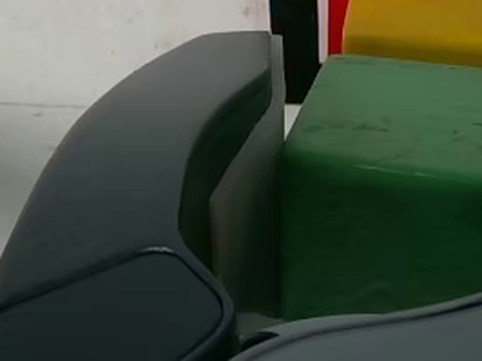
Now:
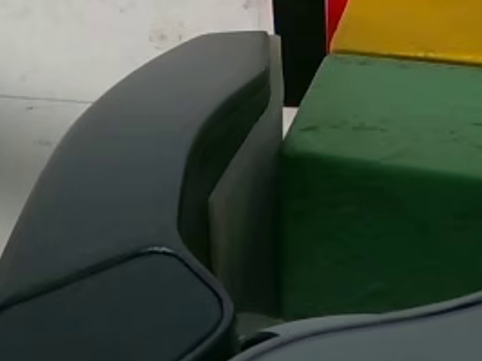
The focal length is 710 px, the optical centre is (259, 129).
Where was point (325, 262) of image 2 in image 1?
moved
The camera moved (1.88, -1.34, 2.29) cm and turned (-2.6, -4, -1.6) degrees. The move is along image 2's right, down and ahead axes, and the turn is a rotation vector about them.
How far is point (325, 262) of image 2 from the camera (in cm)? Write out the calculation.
Match in image 1: it moved, so can't triangulate
Estimated depth ≈ 11.5 cm
